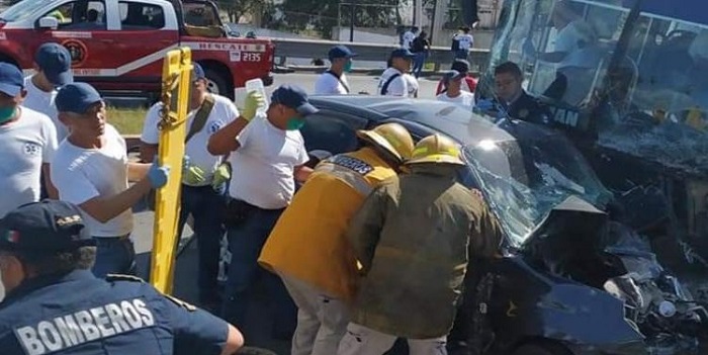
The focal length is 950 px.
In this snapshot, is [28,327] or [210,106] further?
[210,106]

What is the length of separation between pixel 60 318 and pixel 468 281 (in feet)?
9.15

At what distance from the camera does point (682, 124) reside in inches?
226

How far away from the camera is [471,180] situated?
16.3 ft

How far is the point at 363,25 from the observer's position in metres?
36.1

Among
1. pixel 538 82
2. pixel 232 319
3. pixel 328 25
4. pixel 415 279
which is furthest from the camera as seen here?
pixel 328 25

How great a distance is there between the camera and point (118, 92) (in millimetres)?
14633

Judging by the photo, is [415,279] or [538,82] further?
[538,82]

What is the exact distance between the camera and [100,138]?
4348 mm

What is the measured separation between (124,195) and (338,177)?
97cm

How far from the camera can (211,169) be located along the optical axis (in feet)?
18.8

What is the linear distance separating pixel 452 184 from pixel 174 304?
192cm

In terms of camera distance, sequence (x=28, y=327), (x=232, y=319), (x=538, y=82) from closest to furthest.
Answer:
(x=28, y=327), (x=232, y=319), (x=538, y=82)

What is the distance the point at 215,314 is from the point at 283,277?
141 centimetres

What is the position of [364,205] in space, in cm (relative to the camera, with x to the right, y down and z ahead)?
(5, 13, 423)

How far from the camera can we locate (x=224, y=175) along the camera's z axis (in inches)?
220

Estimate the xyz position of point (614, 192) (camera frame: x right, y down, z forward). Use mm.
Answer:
(1508, 88, 5508)

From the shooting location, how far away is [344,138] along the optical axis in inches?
232

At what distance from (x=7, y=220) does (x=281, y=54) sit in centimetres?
2141

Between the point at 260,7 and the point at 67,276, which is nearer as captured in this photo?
the point at 67,276

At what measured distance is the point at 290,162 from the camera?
5414 mm

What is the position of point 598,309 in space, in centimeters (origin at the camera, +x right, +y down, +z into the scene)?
(115, 62, 448)

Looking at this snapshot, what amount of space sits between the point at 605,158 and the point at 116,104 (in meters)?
10.4
